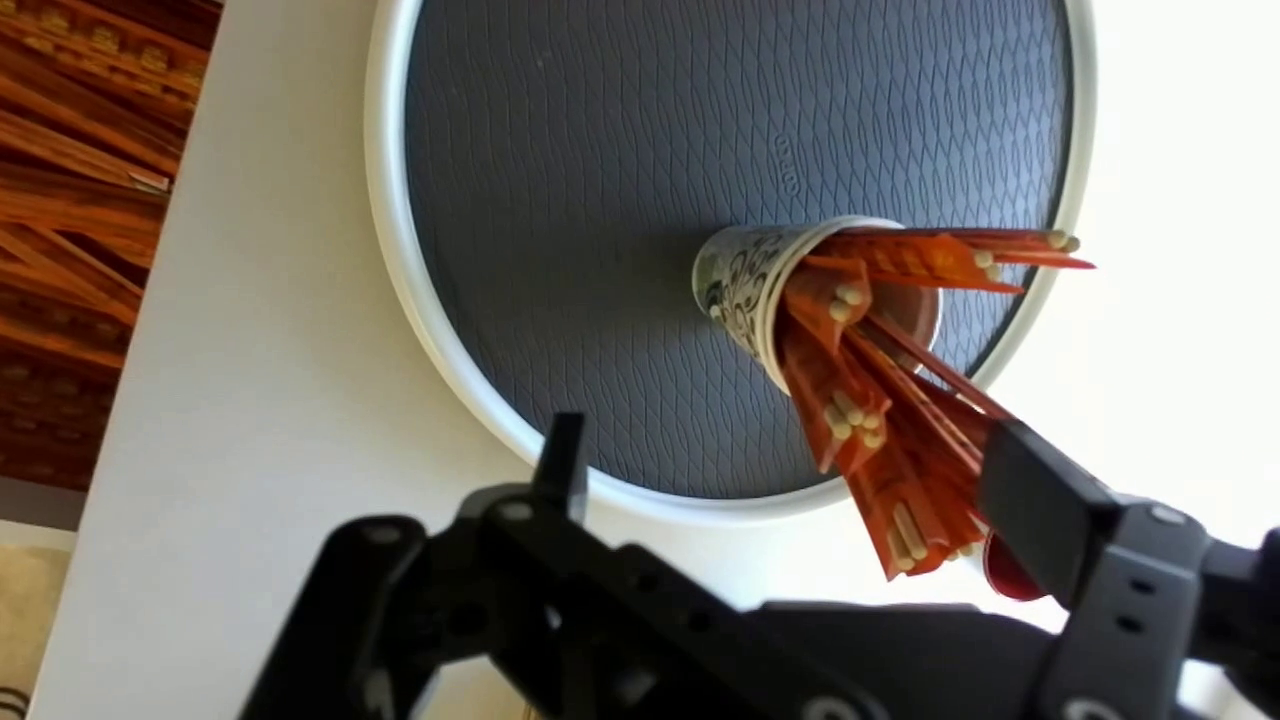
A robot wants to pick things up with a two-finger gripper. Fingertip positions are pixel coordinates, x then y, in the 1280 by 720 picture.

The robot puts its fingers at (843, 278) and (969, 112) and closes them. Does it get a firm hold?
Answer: No

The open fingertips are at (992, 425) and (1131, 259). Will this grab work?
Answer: No

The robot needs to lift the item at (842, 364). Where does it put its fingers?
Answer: [[935, 322], [1019, 196]]

